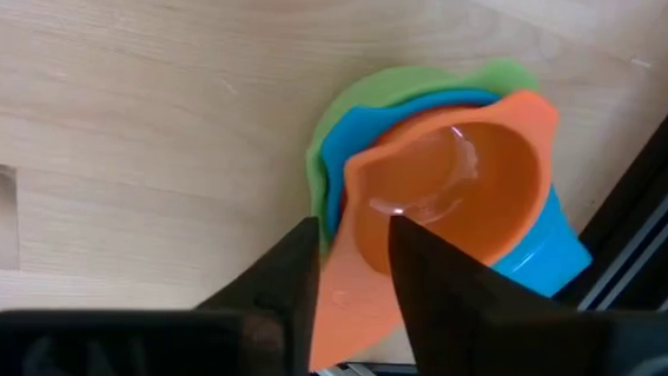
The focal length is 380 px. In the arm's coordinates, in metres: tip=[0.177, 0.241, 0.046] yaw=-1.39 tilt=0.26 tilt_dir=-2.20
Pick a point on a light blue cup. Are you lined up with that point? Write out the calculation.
Light blue cup: at (550, 257)
Where the gripper would land: (352, 231)
Error right in the image ≈ 0.067 m
Error up in the image ≈ -0.017 m
Image right, in the arm's axes = (cos(yaw), sin(yaw)) = (cos(-1.39), sin(-1.39)) = (0.180, -0.984)
Image up, in the arm's axes = (-sin(yaw), cos(yaw)) = (0.984, 0.180)
Move = error right × image right + error up × image up = 0.067 × (0.180, -0.984) + (-0.017) × (0.984, 0.180) = (-0.005, -0.069) m
Target = tip + move = (0.177, 0.241) + (-0.005, -0.069) = (0.172, 0.172) m
Length of the move = √((-0.005)² + (-0.069)²) = 0.069 m
Lined up (within 0.02 m)? 0.069 ≥ 0.02, so no
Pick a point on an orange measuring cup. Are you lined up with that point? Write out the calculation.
Orange measuring cup: at (452, 171)
Where the gripper would land: (352, 231)
Error right in the image ≈ 0.041 m
Error up in the image ≈ 0.003 m
Image right, in the arm's axes = (cos(yaw), sin(yaw)) = (cos(-1.39), sin(-1.39)) = (0.180, -0.984)
Image up, in the arm's axes = (-sin(yaw), cos(yaw)) = (0.984, 0.180)
Move = error right × image right + error up × image up = 0.041 × (0.180, -0.984) + 0.003 × (0.984, 0.180) = (0.010, -0.040) m
Target = tip + move = (0.177, 0.241) + (0.010, -0.040) = (0.187, 0.201) m
Length of the move = √(0.010² + (-0.040)²) = 0.041 m
Lined up (within 0.02 m)? 0.041 ≥ 0.02, so no
